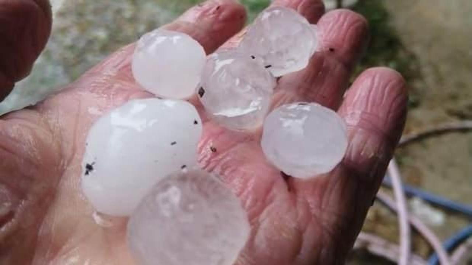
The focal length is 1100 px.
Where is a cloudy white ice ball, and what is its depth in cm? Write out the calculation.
Pixel: (136, 151)
Edges: (86, 196), (192, 105)
Apparent size = √((192 - 86)² + (196 - 105)²) = 140 px
Actual size ≈ 4.0 cm
Depth = focal length · actual size / apparent size = 1100 · 4.0 / 140 = 31.4 cm
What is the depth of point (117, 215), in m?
0.314
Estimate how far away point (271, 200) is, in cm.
32.2
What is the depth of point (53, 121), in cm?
33.4
